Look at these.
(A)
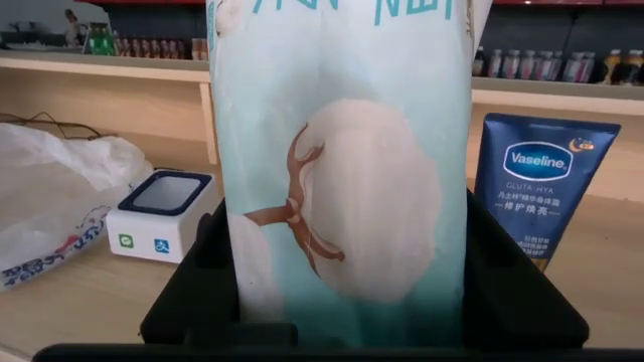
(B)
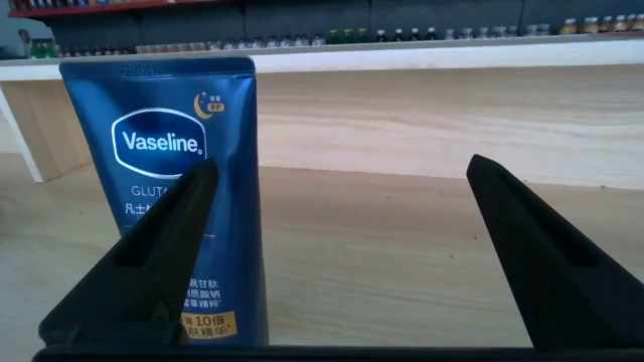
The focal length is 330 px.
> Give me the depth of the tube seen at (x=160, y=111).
around 13.1 centimeters
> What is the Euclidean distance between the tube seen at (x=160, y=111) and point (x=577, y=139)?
around 43.9 centimeters
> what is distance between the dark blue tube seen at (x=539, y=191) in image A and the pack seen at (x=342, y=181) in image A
around 26.1 centimeters
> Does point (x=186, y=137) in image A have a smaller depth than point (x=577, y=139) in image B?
no
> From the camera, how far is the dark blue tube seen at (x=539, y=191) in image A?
around 26.9 centimeters
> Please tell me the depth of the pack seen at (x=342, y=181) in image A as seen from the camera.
around 7.7 centimeters
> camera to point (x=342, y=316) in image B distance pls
around 25.8 centimeters
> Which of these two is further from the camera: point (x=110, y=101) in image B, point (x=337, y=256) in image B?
point (x=337, y=256) in image B
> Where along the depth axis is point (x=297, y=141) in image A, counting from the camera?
around 7.8 centimeters
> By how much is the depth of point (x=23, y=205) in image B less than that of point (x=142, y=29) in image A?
186.8 centimeters
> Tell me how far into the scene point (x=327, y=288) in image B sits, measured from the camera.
around 28.6 centimeters
